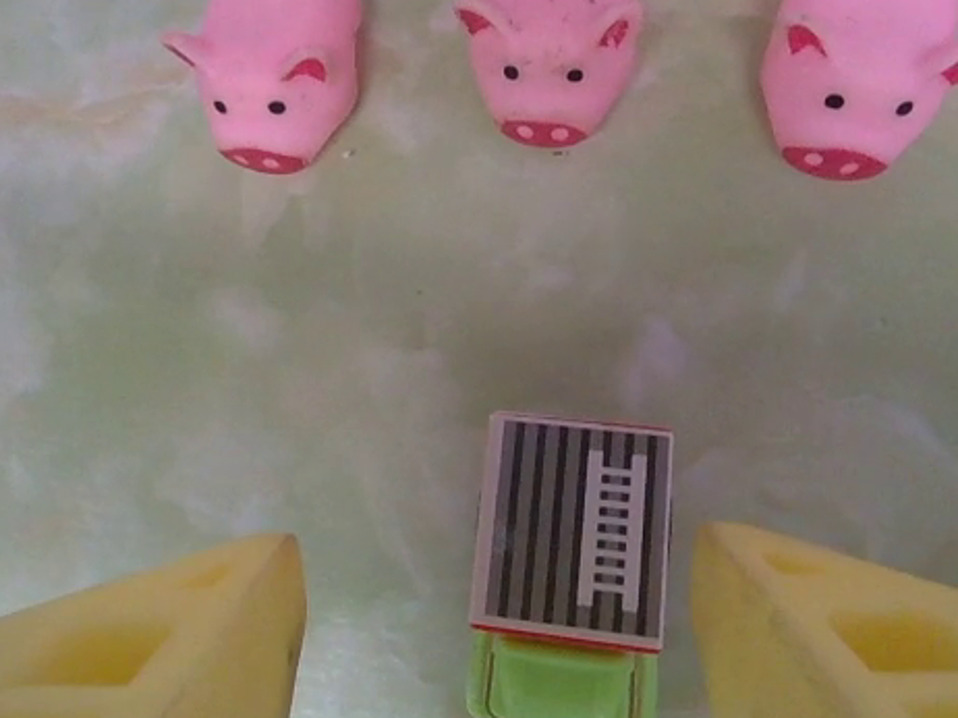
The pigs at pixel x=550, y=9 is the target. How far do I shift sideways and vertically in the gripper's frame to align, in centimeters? right 1.0, then up 5.1
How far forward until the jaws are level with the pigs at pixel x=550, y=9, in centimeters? 7.7
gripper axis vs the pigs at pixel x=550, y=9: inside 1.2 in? no
